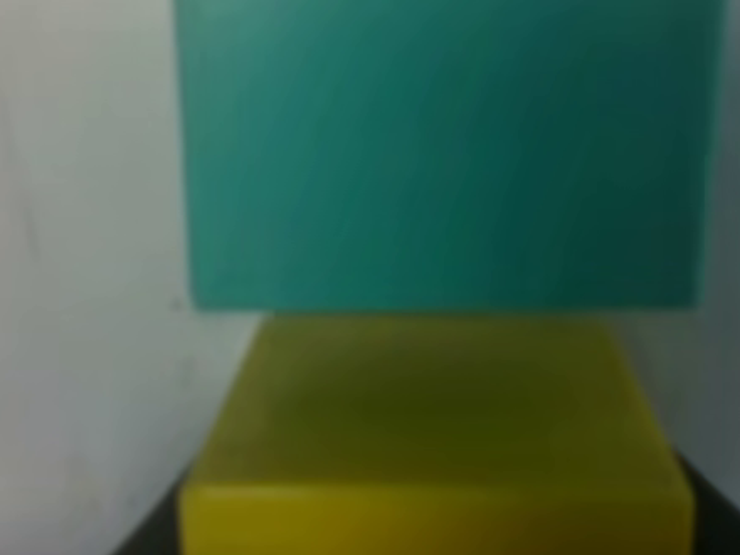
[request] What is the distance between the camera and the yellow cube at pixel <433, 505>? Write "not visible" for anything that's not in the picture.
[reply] Looks like 9.2cm.
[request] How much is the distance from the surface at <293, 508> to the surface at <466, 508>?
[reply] 1.5cm
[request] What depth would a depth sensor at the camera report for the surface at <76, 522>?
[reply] About 10.2cm.
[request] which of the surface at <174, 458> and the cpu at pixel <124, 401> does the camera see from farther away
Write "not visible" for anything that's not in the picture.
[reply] not visible
